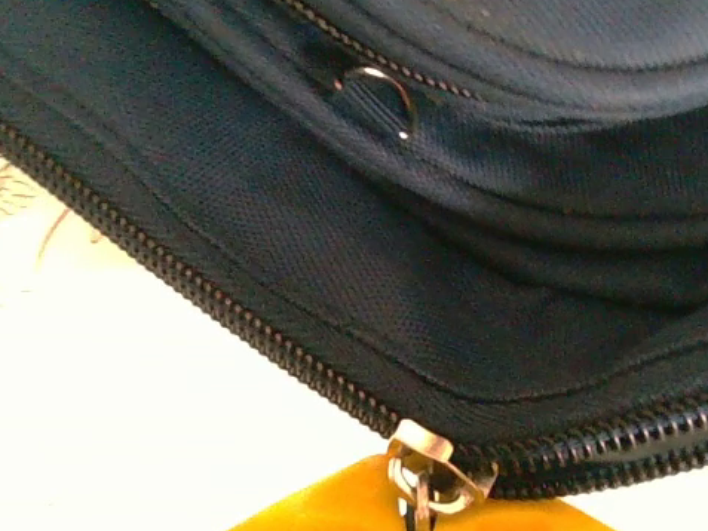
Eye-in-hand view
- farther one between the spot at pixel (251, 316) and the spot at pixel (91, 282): the spot at pixel (91, 282)
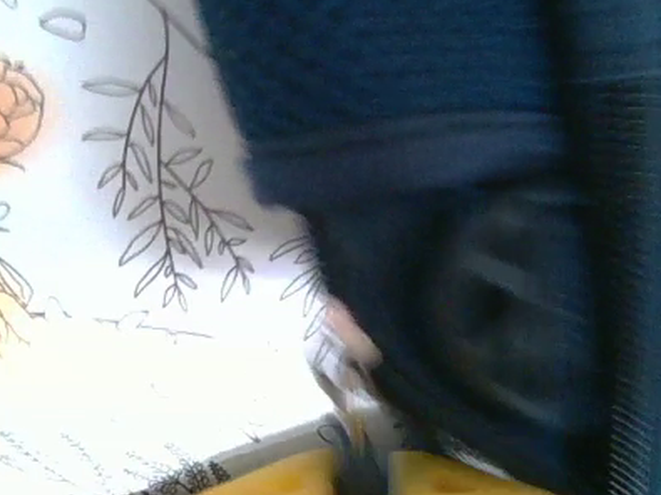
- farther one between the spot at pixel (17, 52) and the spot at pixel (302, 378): the spot at pixel (302, 378)
